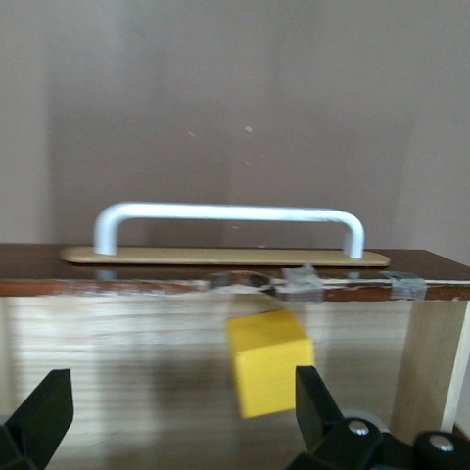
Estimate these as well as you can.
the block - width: 51mm
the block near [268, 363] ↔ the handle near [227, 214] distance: 94mm
